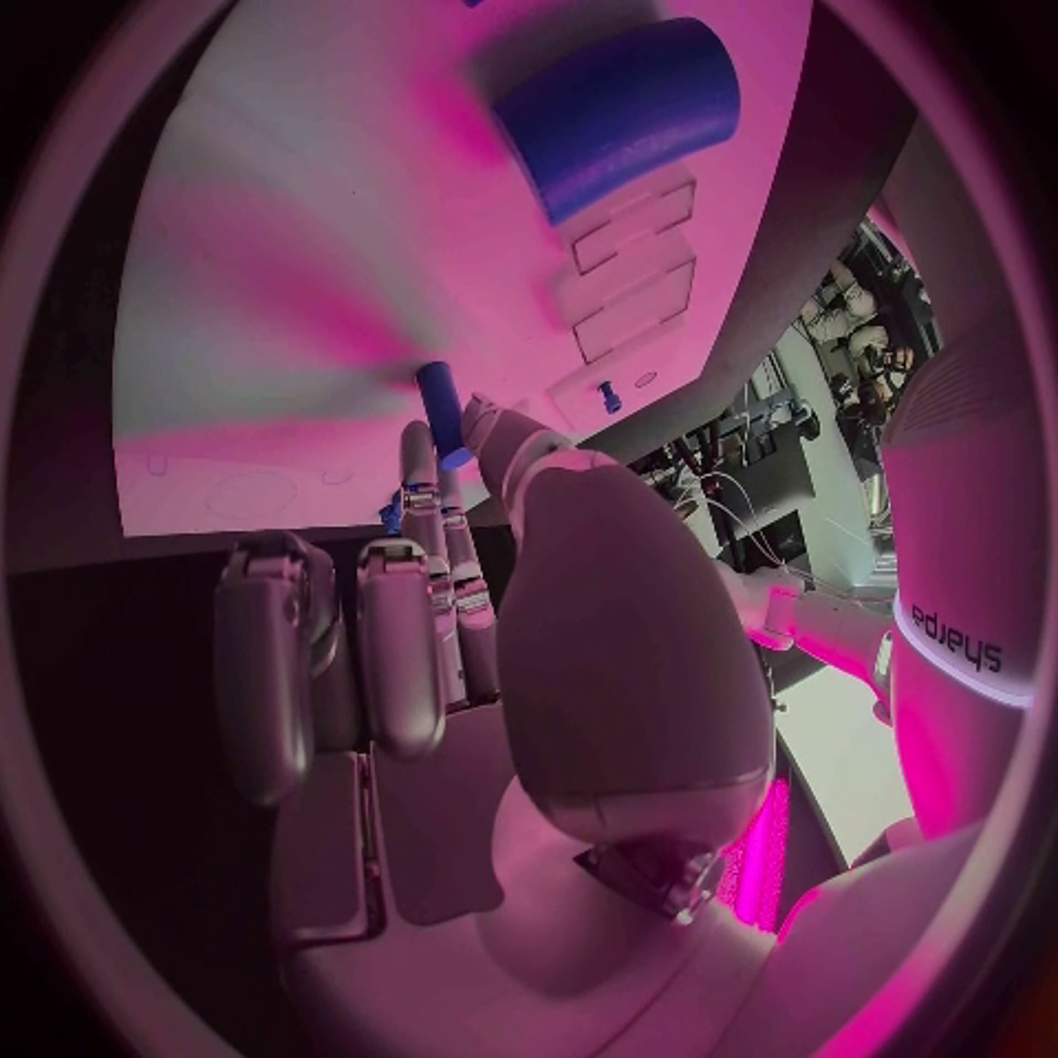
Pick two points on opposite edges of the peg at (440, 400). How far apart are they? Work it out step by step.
True size ~ 4.3 cm
Edge pixels: (431, 365), (457, 461)
Apparent size = sqrt((457 - 431)**2 + (461 - 365)**2) = 99 px
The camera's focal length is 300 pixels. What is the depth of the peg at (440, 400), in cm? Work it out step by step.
Depth = focal length * true size / apparent size = 300 * 4.3 / 99 = 13.0 cm
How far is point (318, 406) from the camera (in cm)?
12.3
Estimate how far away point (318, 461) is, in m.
0.161
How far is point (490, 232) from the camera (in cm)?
8.7
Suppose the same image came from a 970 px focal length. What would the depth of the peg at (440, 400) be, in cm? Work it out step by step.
Depth = focal length * true size / apparent size = 970 * 4.3 / 99 = 42.1 cm
